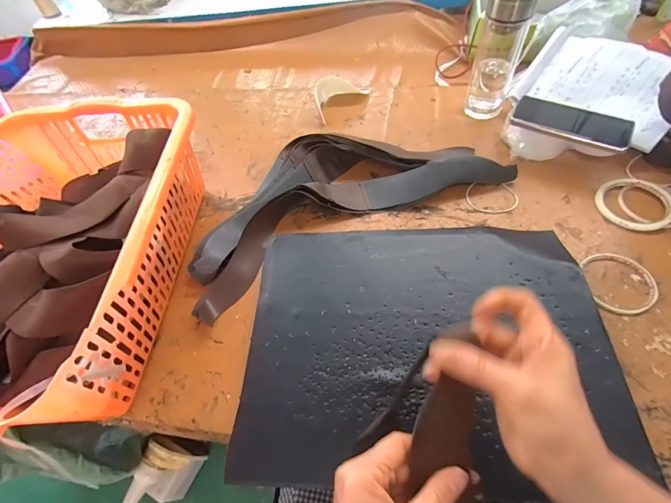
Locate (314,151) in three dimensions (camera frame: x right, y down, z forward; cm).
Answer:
(-3.5, -16.8, 56.5)

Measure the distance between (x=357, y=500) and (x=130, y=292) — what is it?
30.1 centimetres

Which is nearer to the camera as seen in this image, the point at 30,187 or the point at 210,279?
the point at 210,279

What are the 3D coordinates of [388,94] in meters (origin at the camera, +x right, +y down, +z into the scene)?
(0.111, -0.327, 0.701)

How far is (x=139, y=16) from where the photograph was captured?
91.7 cm

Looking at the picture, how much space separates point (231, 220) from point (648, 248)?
0.58 m

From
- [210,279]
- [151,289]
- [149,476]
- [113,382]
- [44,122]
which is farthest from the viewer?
[149,476]

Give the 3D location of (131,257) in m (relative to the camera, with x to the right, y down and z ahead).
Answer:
(-0.217, 0.007, 0.357)

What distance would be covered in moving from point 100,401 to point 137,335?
0.242 feet

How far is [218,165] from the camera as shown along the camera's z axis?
636 millimetres

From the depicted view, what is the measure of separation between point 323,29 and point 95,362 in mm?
870

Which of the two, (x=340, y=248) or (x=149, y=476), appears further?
(x=149, y=476)

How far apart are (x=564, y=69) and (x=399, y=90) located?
0.29 meters

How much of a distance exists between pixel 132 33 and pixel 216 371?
3.228ft

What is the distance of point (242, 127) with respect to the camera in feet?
2.27

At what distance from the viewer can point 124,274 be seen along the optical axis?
34.9 centimetres

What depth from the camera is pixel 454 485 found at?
243 millimetres

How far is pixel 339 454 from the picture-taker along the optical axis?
1.120ft

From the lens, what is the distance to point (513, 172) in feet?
1.72

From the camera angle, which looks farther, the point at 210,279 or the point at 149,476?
the point at 149,476

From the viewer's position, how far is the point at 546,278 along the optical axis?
422mm

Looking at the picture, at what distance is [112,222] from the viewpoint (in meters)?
0.44

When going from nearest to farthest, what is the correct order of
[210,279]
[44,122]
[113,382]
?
[113,382] → [210,279] → [44,122]
